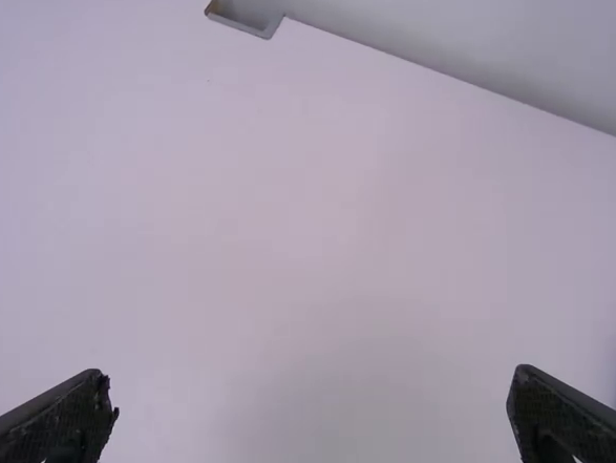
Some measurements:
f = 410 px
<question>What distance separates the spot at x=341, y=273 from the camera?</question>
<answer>279 millimetres</answer>
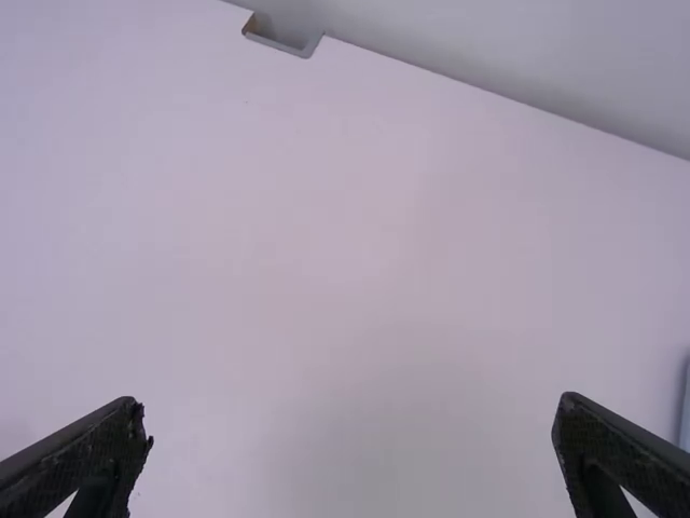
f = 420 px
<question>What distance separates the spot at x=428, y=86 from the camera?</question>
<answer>344 millimetres</answer>
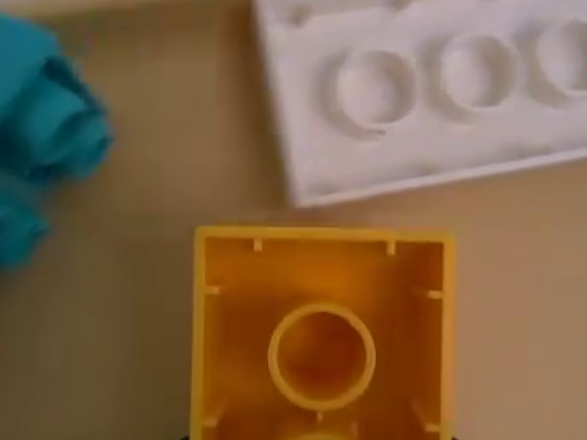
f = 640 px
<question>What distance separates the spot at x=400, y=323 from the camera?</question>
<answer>82 millimetres</answer>
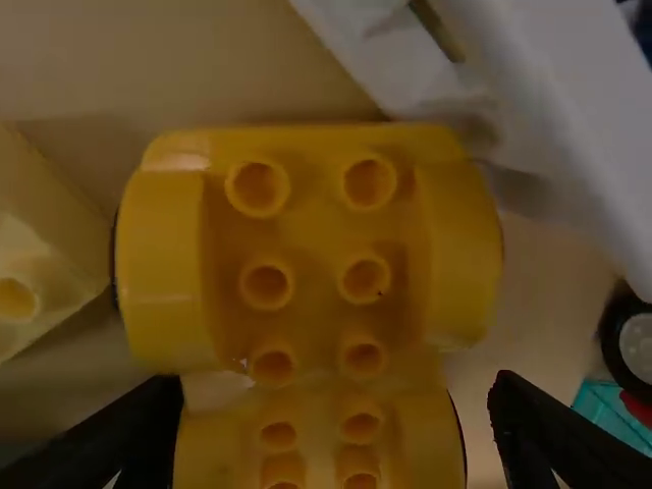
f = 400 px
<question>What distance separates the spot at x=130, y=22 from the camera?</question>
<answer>69 millimetres</answer>
